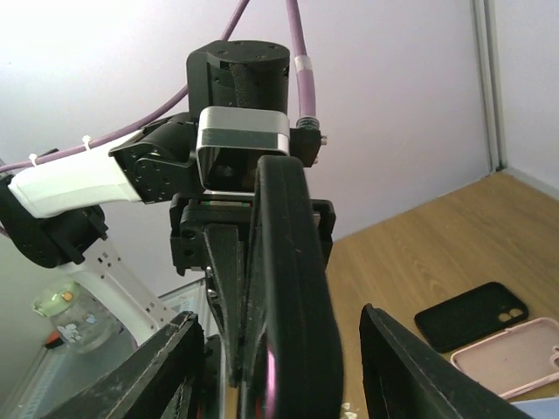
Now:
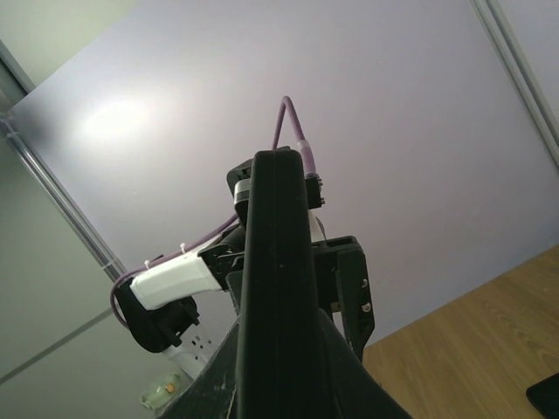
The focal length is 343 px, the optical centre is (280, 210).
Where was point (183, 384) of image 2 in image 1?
[84, 294]
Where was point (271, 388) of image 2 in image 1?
on the gripper
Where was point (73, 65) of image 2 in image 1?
out of view
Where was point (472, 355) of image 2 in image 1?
[375, 281]
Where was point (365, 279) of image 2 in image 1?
moved
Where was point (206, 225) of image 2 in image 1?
[112, 122]
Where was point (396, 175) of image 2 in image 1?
[335, 94]
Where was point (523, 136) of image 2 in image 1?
[465, 74]
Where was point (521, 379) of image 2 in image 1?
[412, 305]
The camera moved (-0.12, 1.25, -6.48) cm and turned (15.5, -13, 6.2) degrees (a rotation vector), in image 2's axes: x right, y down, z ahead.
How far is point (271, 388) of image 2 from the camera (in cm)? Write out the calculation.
Match in image 1: it moves with the camera, so can't triangulate
Depth ~ 5.4 cm
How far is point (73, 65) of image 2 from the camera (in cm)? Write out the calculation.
Match in image 1: out of view, so can't triangulate
Depth ~ 77.2 cm
